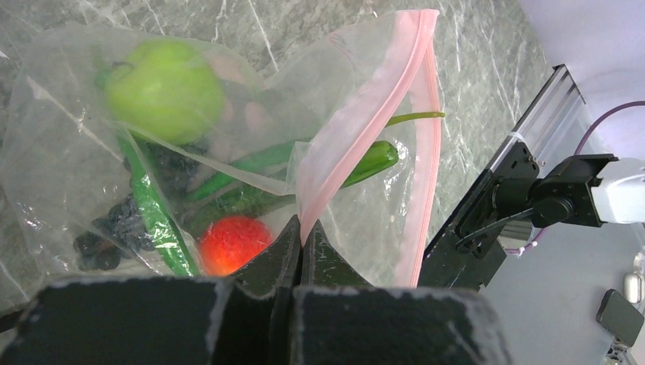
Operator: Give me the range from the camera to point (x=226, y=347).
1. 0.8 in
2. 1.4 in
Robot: 2
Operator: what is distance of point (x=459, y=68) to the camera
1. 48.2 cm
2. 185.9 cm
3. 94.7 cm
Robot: 1
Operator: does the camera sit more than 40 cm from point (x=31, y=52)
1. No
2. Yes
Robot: 1
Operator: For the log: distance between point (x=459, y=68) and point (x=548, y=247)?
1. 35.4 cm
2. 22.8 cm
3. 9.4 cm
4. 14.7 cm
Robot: 1
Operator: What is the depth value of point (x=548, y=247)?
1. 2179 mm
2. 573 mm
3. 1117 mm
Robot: 2
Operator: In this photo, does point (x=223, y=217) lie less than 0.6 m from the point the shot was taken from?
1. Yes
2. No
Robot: 1
